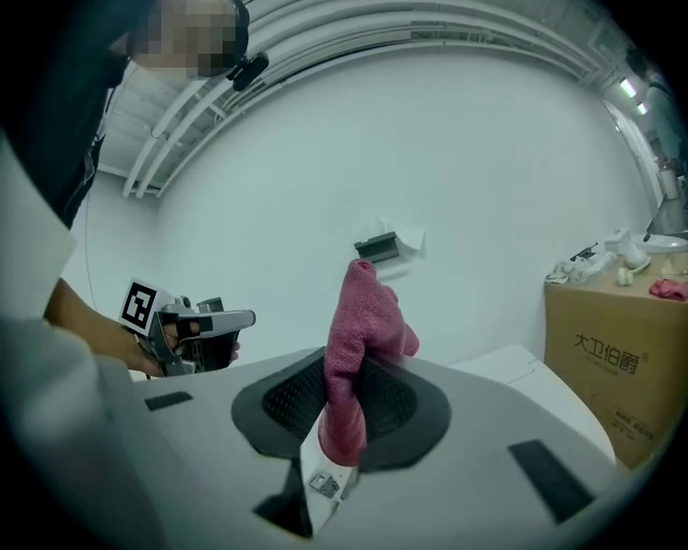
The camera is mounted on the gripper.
Q: Estimate the distance between the camera and the cloth seen at (360, 345). Spell it out.
A: ten centimetres
Q: Does the camera see point (198, 220) at a greater distance than point (262, 277)? Reply YES or NO.
A: YES
Q: Distance from camera: which is greater, point (472, 223) or point (328, 148)?
A: point (328, 148)
